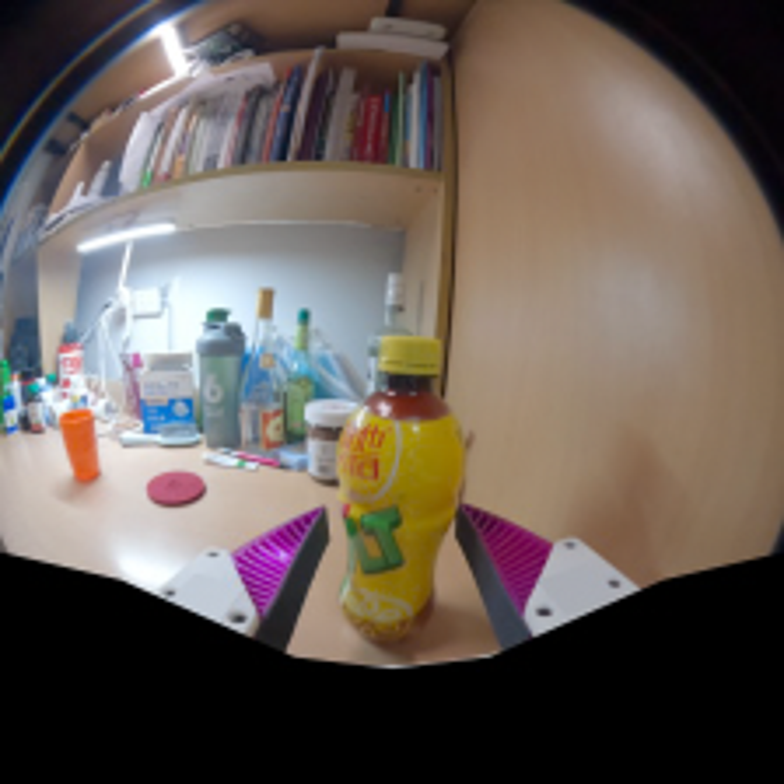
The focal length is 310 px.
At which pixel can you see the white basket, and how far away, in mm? This photo doesn't show any white basket.
